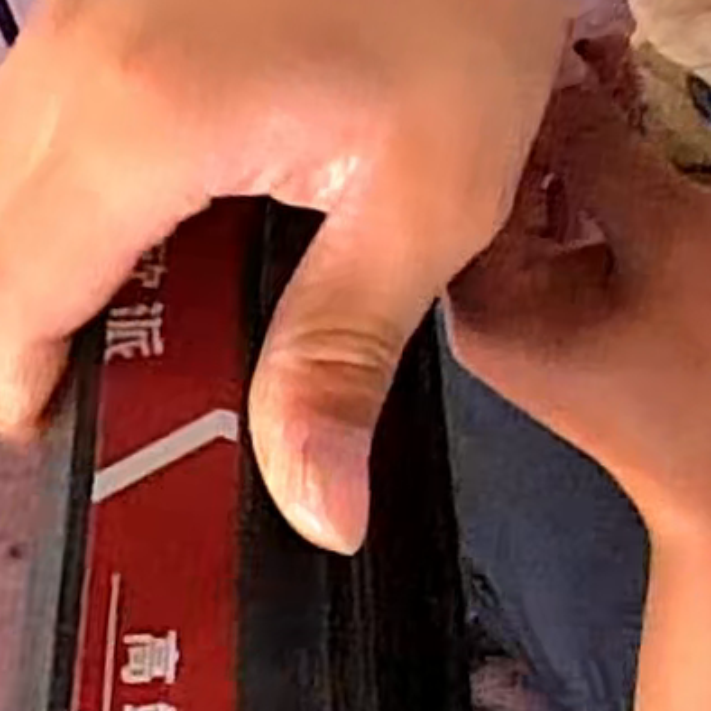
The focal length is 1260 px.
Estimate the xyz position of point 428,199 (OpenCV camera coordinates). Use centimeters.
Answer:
(1.2, -2.5, 20.5)

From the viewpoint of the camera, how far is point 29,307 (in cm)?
20.6

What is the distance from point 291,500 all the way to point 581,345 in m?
0.131

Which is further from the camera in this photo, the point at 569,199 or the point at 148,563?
the point at 569,199

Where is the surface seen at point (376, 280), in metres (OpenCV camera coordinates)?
(0.003, -0.012, 0.206)

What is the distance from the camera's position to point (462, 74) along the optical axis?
20.3 cm

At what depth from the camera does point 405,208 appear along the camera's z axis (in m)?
0.204

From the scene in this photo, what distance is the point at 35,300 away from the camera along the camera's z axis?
20.6cm

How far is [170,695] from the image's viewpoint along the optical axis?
18.6 centimetres

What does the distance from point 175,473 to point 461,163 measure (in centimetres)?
6.9

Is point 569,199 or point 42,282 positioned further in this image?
point 569,199

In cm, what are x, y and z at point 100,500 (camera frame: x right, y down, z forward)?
(-4.1, 2.3, 20.5)

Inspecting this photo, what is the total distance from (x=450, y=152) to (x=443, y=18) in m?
0.021

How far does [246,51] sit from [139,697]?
0.097 metres

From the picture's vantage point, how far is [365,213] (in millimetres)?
205

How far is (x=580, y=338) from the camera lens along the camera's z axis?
307 mm

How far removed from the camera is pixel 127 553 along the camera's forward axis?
0.200 meters

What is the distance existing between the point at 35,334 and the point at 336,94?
0.206 ft

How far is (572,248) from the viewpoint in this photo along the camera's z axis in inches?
12.56

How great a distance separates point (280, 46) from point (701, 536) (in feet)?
0.573
